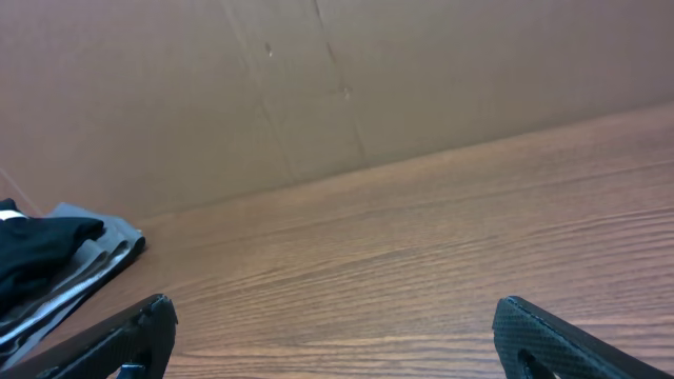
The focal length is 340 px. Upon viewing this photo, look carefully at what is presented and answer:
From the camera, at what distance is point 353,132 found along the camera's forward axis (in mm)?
629

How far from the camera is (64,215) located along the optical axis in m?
0.654

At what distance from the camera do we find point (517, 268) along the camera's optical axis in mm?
327

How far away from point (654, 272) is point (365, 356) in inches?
9.81

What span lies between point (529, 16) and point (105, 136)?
2.640 feet

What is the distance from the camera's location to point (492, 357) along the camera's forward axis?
0.850ft

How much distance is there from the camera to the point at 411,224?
17.56 inches

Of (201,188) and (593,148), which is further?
(201,188)

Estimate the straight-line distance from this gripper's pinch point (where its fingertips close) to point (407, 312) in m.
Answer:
0.252

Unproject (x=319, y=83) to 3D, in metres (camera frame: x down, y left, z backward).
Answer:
(-0.183, 0.025, -0.598)

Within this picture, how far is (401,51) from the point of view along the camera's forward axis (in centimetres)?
55.7

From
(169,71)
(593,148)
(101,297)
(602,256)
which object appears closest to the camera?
(602,256)

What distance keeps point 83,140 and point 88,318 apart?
408 millimetres

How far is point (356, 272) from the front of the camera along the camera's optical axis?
1.300 ft

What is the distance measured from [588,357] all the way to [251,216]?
1.940 feet

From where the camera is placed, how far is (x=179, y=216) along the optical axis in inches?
28.81

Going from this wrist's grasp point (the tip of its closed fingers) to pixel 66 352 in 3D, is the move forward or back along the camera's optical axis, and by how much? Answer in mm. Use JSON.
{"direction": "back", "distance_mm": 33}

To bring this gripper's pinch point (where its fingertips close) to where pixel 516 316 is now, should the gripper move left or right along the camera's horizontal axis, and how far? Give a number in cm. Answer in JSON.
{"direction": "right", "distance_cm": 4.5}

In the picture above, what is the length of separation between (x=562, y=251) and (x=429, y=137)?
328 mm

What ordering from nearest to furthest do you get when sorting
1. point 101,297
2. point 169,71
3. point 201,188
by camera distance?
point 101,297
point 169,71
point 201,188

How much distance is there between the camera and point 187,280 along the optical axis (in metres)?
0.494

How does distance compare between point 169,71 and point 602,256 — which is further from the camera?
point 169,71

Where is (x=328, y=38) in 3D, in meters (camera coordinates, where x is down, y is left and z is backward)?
(-0.248, 0.010, -0.563)

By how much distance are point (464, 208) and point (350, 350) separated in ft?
0.772

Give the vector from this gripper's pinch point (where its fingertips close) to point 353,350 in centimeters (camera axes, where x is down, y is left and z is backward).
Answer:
(11.0, -1.8, -20.9)

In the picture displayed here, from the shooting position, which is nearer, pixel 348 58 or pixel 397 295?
pixel 397 295

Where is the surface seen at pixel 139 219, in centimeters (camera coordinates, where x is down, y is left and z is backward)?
(7.3, 45.3, -79.1)
